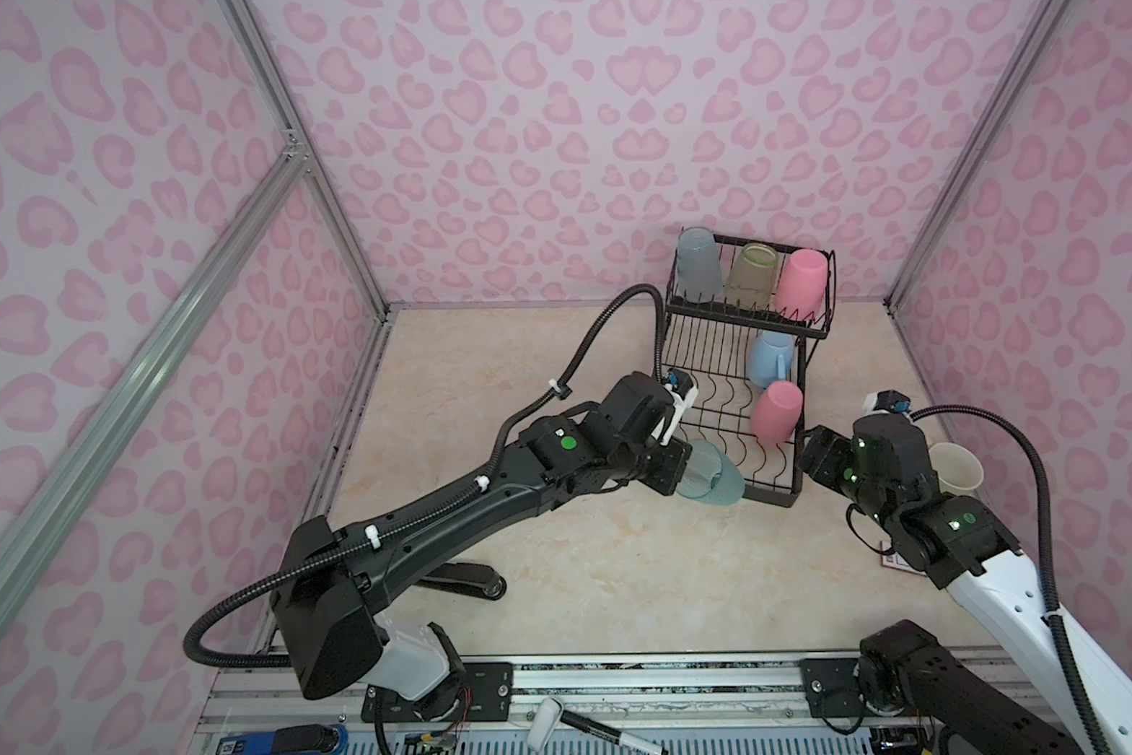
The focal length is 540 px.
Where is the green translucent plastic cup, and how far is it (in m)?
(747, 289), 0.938 m
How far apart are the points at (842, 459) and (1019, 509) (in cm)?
47.4
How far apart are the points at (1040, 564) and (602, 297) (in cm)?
92.0
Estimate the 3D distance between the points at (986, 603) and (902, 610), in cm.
39.2
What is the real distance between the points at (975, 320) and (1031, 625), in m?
0.71
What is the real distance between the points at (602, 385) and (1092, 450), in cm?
77.9
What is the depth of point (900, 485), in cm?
55.1
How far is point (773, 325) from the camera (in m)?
0.86
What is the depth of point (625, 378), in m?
0.57
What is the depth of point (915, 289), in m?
1.20
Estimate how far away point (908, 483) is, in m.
0.55
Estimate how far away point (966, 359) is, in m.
1.05
